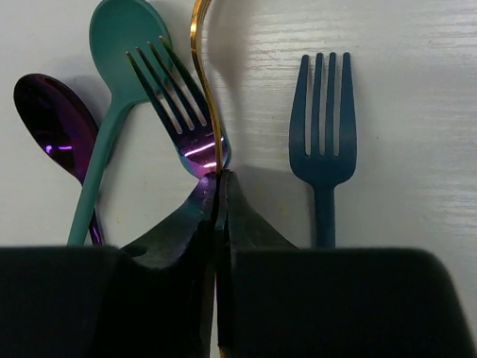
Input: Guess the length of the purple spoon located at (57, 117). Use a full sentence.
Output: At full length, the purple spoon located at (57, 117) measures close to 4.5 centimetres.
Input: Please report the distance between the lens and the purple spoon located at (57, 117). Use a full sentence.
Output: Seen from the camera, the purple spoon located at (57, 117) lies at a depth of 16.6 centimetres.
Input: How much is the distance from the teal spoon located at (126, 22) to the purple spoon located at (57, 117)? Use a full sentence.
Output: Taking depth into account, the teal spoon located at (126, 22) and the purple spoon located at (57, 117) are 5.3 centimetres apart.
